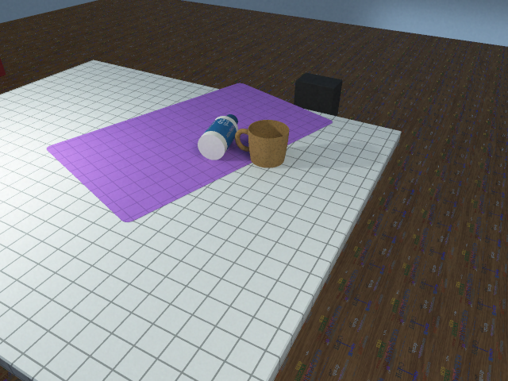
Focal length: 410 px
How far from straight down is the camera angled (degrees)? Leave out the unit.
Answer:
54
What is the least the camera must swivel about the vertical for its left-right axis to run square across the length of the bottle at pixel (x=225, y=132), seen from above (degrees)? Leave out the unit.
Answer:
16
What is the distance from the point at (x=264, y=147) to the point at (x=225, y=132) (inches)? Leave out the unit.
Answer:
4
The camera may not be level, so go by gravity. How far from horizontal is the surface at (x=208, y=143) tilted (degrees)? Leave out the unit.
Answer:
90
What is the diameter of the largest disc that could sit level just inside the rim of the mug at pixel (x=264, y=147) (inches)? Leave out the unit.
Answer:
3
